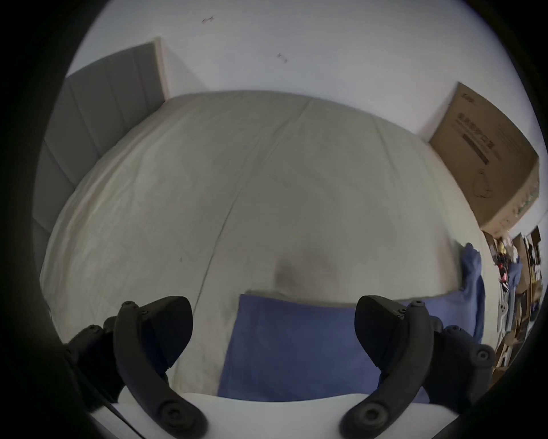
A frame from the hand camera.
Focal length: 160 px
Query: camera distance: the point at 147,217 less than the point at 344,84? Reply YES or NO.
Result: YES.
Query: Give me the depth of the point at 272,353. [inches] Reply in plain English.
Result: It's roughly 5.3 inches from the lens.
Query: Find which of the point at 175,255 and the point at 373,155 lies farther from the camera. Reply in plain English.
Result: That would be the point at 373,155.
